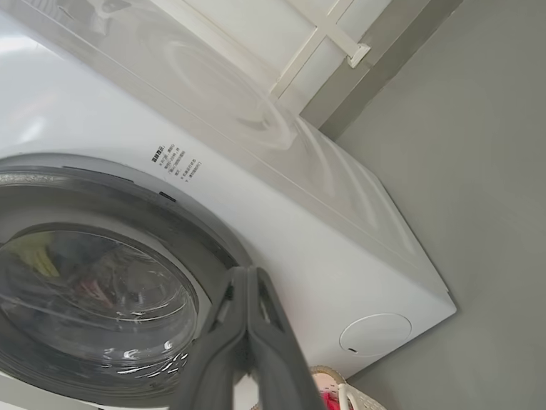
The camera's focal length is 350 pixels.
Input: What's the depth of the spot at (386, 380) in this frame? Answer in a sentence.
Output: Seen from the camera, the spot at (386, 380) lies at a depth of 545 mm.
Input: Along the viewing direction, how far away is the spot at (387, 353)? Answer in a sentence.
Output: Relative to the camera, the spot at (387, 353) sits at a depth of 539 mm.
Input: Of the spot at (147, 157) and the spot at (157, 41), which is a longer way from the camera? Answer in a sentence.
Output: Out of the spot at (147, 157) and the spot at (157, 41), the one further from the camera is the spot at (157, 41).
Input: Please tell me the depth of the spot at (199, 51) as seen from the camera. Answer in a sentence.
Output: The spot at (199, 51) has a depth from the camera of 526 mm.
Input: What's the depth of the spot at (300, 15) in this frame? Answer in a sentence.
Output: Measured from the camera, the spot at (300, 15) is 971 mm away.
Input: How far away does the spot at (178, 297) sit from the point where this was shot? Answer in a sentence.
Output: In this image, the depth of the spot at (178, 297) is roughly 467 mm.
